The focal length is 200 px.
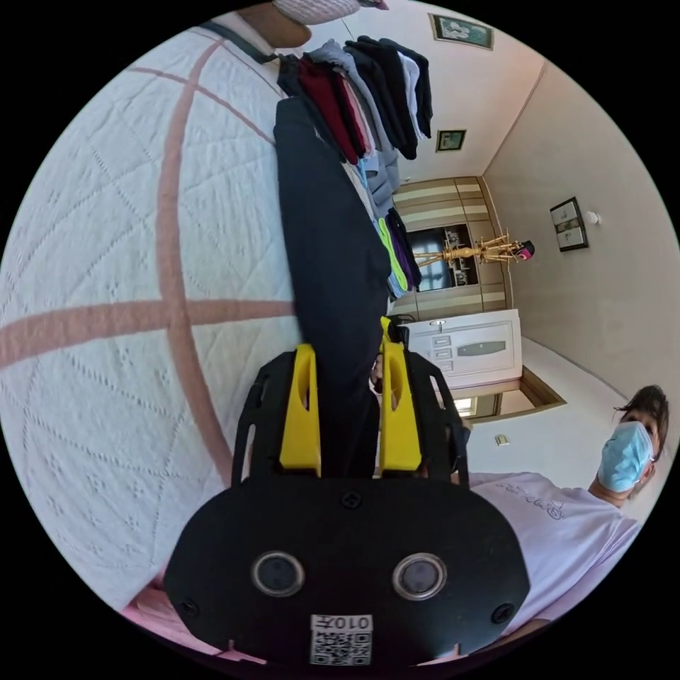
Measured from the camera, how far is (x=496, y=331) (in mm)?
2777

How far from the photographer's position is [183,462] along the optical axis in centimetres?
8.5

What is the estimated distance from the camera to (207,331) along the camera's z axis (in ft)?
0.378

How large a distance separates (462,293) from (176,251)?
551.5cm

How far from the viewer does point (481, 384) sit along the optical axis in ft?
9.863

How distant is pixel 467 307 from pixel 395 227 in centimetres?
445.9

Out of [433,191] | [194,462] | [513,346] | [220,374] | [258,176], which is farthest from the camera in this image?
[433,191]

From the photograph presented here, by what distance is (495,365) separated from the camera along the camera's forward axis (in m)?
2.871

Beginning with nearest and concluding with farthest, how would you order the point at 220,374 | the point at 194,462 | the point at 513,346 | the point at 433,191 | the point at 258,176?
the point at 194,462 → the point at 220,374 → the point at 258,176 → the point at 513,346 → the point at 433,191

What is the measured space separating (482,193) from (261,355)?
19.951 feet

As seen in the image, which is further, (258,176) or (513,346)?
(513,346)

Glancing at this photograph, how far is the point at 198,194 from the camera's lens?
99 millimetres

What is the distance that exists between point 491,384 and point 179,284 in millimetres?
4066

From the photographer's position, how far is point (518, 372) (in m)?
2.732

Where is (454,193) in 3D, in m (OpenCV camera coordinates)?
(2.804, -3.811, 3.557)

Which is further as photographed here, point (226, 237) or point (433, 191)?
point (433, 191)

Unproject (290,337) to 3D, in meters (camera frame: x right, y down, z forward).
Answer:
(-0.055, -0.010, 0.215)

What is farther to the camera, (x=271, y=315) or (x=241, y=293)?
(x=271, y=315)

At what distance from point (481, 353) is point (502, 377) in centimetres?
66.5

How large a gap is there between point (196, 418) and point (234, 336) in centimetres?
6.6

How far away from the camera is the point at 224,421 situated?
4.76 inches

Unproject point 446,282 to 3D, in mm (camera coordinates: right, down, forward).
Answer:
(2732, -1677, 4593)

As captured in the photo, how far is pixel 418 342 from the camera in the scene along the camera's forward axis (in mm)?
3278
